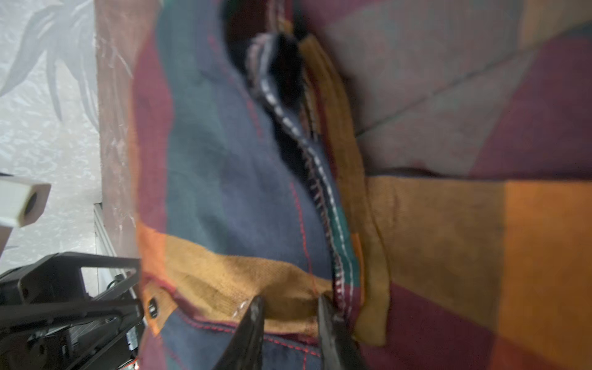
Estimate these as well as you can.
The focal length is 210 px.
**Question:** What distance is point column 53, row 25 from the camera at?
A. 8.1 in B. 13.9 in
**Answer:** B.

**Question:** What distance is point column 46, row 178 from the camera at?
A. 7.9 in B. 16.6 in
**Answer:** B.

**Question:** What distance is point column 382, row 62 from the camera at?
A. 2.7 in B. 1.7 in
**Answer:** A.

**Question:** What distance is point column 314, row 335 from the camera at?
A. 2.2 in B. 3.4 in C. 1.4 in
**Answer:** B.

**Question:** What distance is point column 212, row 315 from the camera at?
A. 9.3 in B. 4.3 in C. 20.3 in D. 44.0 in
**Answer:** B.

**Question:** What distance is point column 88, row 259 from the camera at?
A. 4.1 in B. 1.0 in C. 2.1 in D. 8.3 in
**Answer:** D.

